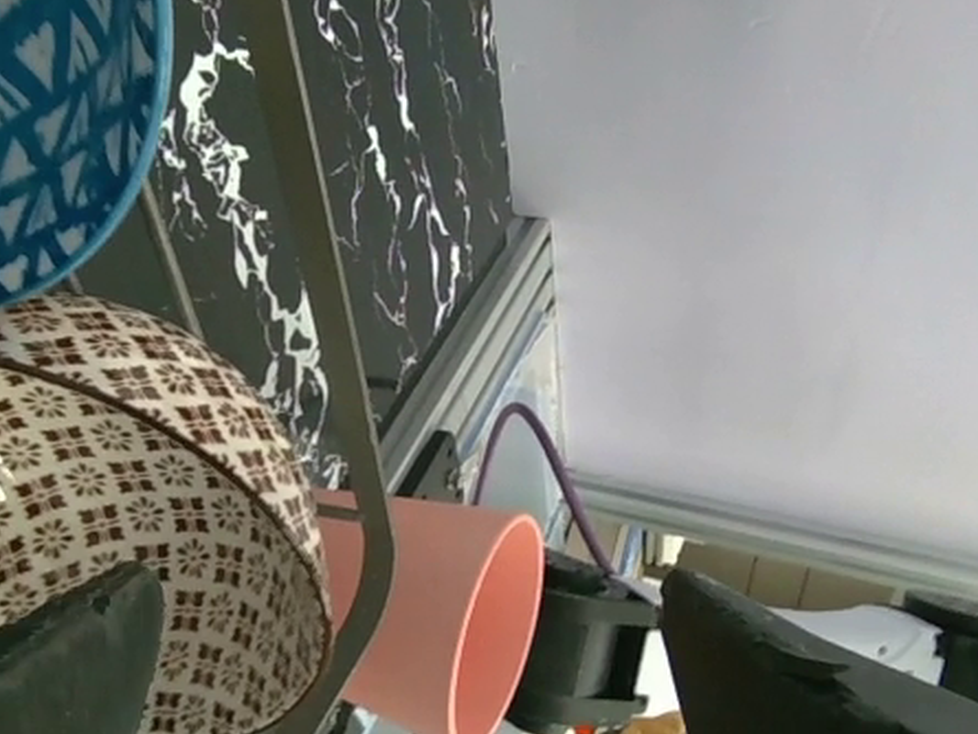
the beige lattice-patterned bowl at <110, 348> depth along approach from the fingertips: 3 centimeters
the beige lattice-patterned bowl at <110, 348> side-to-side offset from the jaws: left by 5 centimeters
